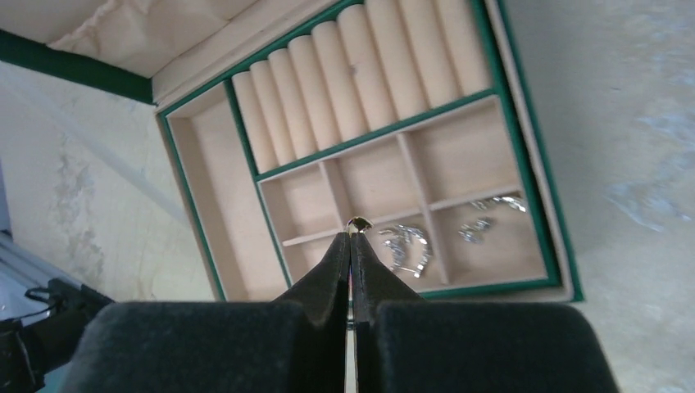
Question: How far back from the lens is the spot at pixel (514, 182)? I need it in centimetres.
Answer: 16.4 cm

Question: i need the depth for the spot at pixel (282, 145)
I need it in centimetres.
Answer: 20.9 cm

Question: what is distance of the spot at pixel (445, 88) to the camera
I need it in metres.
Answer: 0.161 m

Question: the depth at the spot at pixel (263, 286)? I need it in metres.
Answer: 0.260 m

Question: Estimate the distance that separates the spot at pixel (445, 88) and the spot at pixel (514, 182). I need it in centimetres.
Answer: 5.4 cm

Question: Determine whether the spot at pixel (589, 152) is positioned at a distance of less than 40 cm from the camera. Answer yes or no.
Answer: yes

